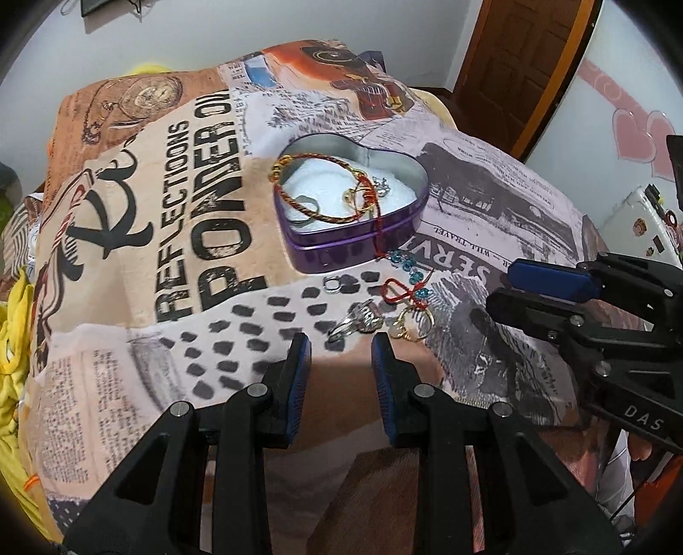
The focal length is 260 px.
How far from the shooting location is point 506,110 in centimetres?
128.3

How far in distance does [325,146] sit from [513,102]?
188.1 centimetres

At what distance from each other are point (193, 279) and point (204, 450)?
4.03 inches

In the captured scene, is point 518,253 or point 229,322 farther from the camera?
point 518,253

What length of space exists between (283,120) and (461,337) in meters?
0.233

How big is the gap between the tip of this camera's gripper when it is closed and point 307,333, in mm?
18

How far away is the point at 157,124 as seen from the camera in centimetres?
19.7

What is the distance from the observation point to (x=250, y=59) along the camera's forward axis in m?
0.460

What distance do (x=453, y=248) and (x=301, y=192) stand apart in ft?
0.343

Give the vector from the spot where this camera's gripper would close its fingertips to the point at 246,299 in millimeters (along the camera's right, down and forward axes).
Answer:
(-51, -21, 3)

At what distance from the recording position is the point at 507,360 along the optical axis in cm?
12.3

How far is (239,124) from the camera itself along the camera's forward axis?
0.210 metres

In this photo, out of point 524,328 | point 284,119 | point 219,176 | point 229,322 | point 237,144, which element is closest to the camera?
point 524,328

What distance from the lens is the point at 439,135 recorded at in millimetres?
234

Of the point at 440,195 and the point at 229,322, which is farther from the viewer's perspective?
the point at 440,195

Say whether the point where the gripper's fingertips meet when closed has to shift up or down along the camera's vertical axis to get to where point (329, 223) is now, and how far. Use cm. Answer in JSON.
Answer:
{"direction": "up", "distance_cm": 6.3}

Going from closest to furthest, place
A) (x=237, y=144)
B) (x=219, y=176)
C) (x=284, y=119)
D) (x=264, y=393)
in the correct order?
(x=264, y=393)
(x=219, y=176)
(x=237, y=144)
(x=284, y=119)

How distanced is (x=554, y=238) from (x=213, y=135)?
0.317 m

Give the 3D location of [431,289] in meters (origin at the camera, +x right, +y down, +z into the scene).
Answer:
(0.051, 0.008, 0.144)

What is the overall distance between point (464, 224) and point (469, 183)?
53 millimetres

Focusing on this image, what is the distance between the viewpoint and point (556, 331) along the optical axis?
8.7 cm

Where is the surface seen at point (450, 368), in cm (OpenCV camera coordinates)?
(5.6, 4.8, 12.1)

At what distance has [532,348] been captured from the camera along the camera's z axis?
125 mm

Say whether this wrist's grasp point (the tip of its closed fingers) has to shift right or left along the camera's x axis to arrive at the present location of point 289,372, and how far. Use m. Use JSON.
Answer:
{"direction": "left", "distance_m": 0.019}

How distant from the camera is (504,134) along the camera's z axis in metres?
1.399

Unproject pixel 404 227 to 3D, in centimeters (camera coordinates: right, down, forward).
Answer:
(3.6, -2.8, 15.0)

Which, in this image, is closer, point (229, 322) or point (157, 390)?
point (157, 390)
